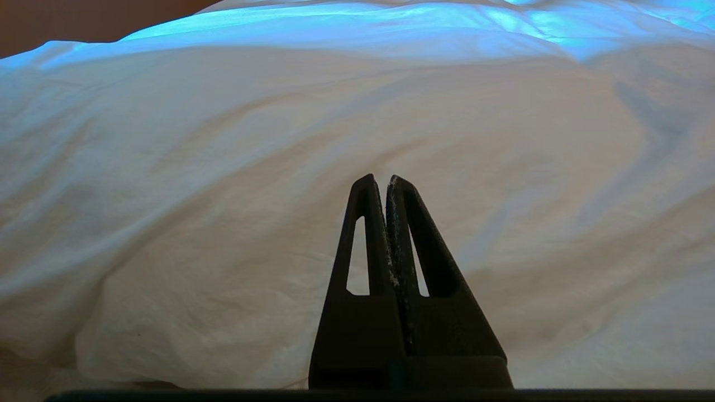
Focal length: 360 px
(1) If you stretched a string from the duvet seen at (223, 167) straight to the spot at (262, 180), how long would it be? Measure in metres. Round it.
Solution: 0.05 m
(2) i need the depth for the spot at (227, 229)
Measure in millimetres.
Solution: 344 mm
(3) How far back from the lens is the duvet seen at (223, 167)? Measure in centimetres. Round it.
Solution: 36 cm
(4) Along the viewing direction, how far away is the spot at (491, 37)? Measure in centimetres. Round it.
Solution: 64 cm
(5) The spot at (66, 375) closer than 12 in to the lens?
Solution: No
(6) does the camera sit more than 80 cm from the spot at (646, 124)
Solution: No
